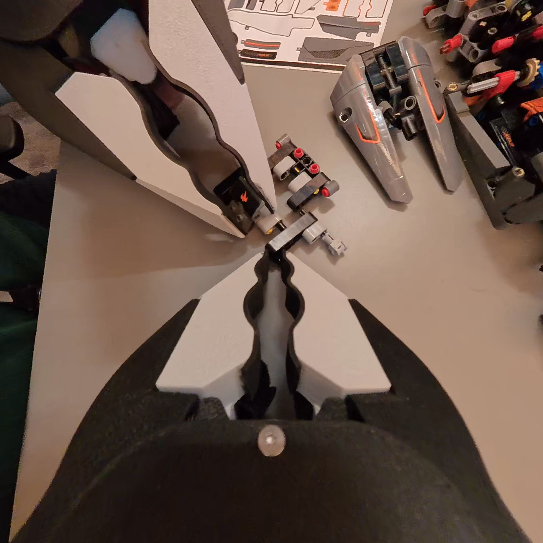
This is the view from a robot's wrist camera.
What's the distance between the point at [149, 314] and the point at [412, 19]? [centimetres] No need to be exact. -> That's roughly 30cm.
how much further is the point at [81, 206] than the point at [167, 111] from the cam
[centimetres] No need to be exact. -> Around 4cm deeper.
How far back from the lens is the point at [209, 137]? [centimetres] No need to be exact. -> I'd estimate 20cm.
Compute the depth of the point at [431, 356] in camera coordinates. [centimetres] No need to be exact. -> Maybe 13cm.
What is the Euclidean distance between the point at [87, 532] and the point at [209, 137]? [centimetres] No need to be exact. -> Around 22cm, point to point.
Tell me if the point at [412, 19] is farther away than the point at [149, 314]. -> Yep
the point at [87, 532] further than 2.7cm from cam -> Yep
